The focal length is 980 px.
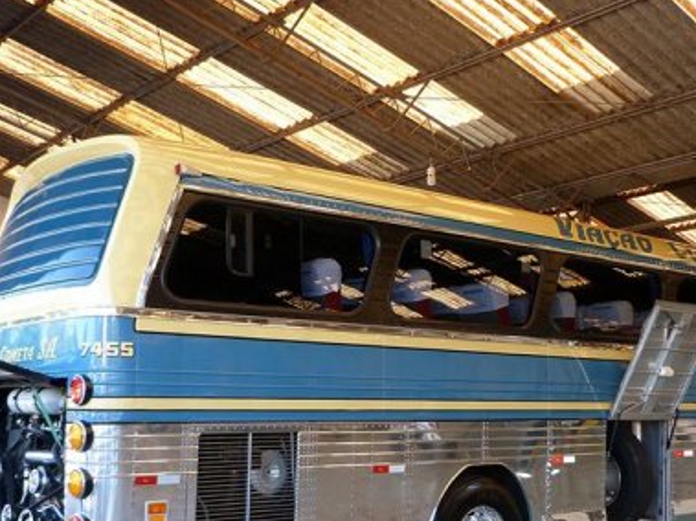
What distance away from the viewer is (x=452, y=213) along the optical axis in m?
7.28

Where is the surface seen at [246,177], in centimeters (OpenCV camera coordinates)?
(-62, -52, 618)

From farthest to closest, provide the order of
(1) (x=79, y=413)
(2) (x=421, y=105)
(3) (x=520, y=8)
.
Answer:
1. (2) (x=421, y=105)
2. (3) (x=520, y=8)
3. (1) (x=79, y=413)

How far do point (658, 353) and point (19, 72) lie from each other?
13.3 metres

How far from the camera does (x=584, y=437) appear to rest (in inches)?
314

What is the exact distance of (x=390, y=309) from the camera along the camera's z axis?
6.83 m

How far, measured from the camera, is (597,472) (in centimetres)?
803

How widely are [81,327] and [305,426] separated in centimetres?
152

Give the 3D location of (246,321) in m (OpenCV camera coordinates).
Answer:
(-0.62, 0.38, 6.06)

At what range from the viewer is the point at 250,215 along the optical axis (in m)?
6.19

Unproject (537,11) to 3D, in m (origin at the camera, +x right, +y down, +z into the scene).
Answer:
(2.45, -3.21, 12.69)

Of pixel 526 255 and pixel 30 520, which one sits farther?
pixel 526 255

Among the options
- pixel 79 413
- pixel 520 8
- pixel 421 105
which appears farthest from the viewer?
pixel 421 105

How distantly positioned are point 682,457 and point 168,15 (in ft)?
31.8

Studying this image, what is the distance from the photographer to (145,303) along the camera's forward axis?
5.70 meters

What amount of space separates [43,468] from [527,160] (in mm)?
12271

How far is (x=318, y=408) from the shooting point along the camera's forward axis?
20.6 feet

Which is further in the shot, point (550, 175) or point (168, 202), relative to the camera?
point (550, 175)

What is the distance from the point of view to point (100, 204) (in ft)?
19.8

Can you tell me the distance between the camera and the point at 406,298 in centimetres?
694

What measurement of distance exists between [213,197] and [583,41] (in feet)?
27.6

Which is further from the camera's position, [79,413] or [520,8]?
[520,8]

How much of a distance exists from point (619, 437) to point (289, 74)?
869 centimetres
